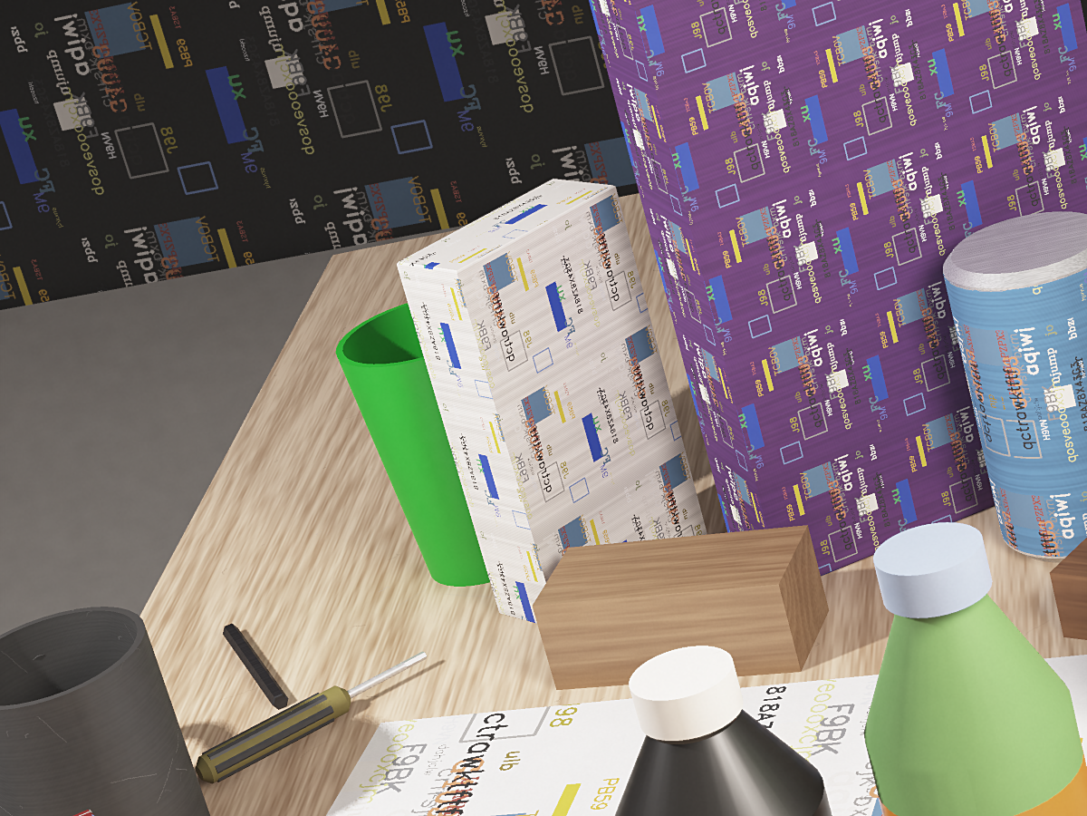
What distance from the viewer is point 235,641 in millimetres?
1300

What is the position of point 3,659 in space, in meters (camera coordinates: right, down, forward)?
(-0.203, 0.095, 1.158)

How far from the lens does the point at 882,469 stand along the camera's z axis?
1.223 m

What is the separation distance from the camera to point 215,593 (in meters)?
1.368

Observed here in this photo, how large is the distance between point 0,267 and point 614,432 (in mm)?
3025

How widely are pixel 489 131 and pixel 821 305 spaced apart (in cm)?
278.3

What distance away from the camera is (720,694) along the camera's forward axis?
854 mm

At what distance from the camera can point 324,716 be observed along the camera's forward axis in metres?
1.214

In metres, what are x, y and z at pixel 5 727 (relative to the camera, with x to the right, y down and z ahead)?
(-0.192, 0.114, 1.100)

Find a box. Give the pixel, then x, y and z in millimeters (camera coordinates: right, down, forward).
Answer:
[550, 384], at (3, -9, 1223)

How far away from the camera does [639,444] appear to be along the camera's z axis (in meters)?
1.259

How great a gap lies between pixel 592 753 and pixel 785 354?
0.575ft

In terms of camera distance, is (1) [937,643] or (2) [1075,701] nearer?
(1) [937,643]

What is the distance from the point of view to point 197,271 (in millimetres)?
4116

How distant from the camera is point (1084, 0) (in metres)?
3.736

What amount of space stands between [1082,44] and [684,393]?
1.020 feet

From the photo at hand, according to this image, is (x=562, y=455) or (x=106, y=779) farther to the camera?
(x=562, y=455)
